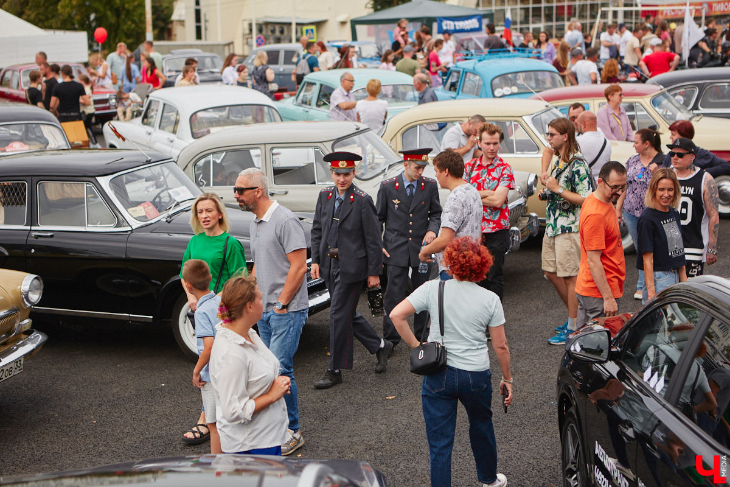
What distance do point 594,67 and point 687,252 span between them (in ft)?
34.3

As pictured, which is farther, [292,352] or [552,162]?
[552,162]

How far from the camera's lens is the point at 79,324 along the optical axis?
24.6ft

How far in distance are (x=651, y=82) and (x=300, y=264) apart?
10.2 m

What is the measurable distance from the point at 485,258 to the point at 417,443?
179 centimetres

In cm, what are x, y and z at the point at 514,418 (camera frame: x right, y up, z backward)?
(110, -128, -557)

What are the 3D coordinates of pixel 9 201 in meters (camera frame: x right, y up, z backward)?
(-3.45, 0.40, -7.35)

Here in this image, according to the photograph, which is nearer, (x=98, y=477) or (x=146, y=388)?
(x=98, y=477)

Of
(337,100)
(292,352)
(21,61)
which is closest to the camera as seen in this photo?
(292,352)

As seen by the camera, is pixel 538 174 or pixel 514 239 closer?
pixel 514 239

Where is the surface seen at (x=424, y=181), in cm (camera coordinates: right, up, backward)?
(54, 55, -679)

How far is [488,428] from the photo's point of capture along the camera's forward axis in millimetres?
4246

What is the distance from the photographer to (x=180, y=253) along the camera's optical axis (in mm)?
6758

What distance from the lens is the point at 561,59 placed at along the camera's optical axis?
1788 cm

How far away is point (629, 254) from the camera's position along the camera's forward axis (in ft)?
32.3

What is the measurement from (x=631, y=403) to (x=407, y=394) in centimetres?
299

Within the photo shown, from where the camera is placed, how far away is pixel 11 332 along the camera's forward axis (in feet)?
19.1

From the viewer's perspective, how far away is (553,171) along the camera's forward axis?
7.05m

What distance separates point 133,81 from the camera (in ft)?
67.3

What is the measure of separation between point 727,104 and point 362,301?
777 cm

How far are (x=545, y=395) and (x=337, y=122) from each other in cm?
465

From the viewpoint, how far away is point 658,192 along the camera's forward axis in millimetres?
5848

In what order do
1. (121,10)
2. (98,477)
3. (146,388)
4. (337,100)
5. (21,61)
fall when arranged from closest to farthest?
(98,477) < (146,388) < (337,100) < (21,61) < (121,10)
